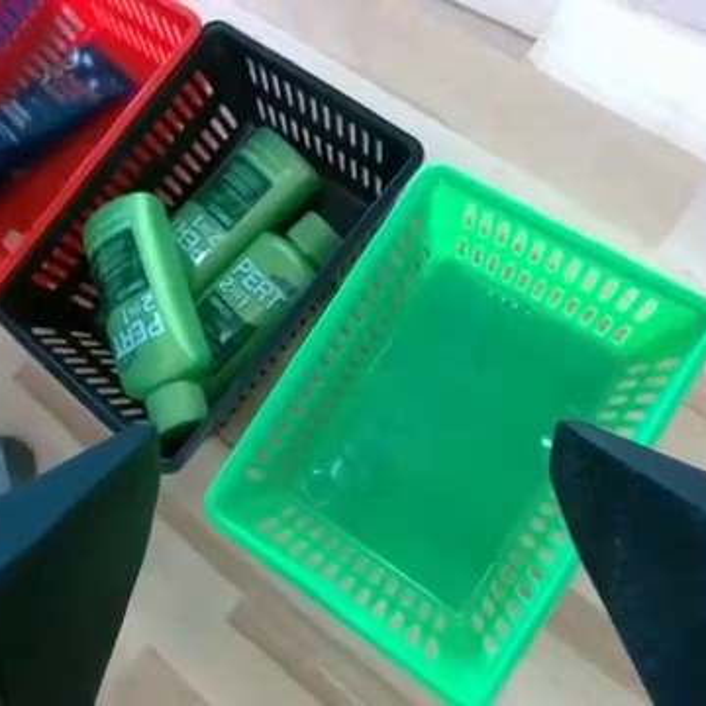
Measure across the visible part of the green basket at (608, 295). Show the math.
True span ≈ 15.0 cm
Edges: (338, 616), (580, 234)
Apparent span = √((580 - 338)² + (616 - 234)²) = 452 px
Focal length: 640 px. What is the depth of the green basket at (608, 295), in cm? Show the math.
Depth = focal length · true span / apparent span = 640 · 15.0 / 452 = 21.2 cm
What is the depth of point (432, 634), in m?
0.222
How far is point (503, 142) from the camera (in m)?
0.284
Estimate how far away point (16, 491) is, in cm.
7.9
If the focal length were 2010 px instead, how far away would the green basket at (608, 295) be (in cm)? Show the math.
Depth = focal length · true span / apparent span = 2010 · 15.0 / 452 = 66.7 cm
